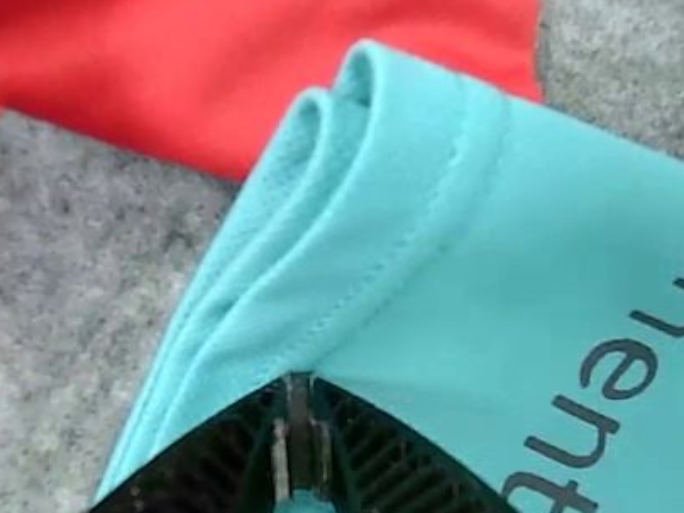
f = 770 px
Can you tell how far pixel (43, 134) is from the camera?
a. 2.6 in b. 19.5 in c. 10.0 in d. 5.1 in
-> d
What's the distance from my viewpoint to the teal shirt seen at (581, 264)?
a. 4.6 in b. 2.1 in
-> a
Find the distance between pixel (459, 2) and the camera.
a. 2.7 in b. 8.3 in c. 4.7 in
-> c
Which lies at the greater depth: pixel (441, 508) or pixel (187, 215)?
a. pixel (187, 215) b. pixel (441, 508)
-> a
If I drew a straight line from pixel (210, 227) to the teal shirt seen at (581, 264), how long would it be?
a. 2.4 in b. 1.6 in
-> a
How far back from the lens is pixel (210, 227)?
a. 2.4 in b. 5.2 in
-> b
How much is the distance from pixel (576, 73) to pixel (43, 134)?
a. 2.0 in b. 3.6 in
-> b
